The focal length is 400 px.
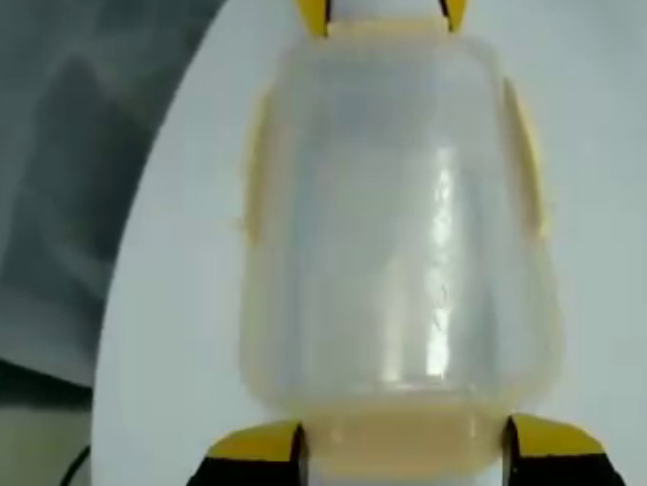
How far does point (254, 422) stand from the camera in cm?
19.5

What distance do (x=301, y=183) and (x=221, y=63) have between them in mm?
170

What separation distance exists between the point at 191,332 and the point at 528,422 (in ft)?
0.606

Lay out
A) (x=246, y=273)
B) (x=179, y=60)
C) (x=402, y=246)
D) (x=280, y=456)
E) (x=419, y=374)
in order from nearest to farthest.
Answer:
(x=280, y=456) < (x=419, y=374) < (x=402, y=246) < (x=246, y=273) < (x=179, y=60)

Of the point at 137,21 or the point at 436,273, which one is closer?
the point at 436,273

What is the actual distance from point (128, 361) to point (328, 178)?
0.162 meters

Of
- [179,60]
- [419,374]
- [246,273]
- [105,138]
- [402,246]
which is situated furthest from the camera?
[179,60]

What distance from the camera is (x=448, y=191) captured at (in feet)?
0.653

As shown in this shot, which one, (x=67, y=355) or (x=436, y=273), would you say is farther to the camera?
(x=67, y=355)

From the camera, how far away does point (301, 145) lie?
0.228 m

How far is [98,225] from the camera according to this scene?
0.859 ft

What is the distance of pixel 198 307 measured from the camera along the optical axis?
0.226m

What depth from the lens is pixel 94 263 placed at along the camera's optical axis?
0.829 ft

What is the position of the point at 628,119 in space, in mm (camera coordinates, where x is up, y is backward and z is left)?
(102, -246, -243)

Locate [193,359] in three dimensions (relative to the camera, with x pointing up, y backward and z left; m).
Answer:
(-0.065, -0.214, 0.076)

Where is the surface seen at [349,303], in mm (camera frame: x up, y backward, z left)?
(-28, -186, -12)

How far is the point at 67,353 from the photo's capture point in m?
0.206

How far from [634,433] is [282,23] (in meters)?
0.412

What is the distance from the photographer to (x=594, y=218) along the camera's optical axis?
21.7 cm

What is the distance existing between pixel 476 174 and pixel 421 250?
0.177 feet

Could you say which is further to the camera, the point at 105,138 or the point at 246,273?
the point at 105,138

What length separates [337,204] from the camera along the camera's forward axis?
8.18 inches
